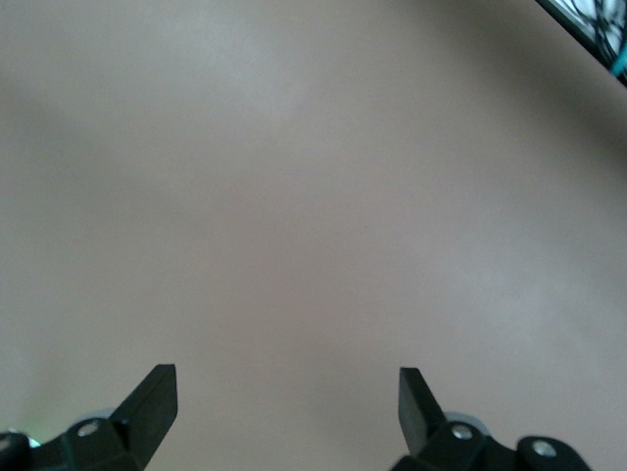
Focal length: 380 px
How far does the camera sit from the point at (31, 198)? A rough figure will do. Spell it out.

Twenty-one inches.

How far does the camera sit from the point at (518, 137)? A rough figure will do. Spell it out.

Twenty inches.

How far does the camera sit from the point at (283, 393)? A rough figure will do. Spell it out.

Twenty-one inches.

How far does the camera sit from the point at (24, 329)? A rough figure will do. Spell it out.

Twenty-one inches.

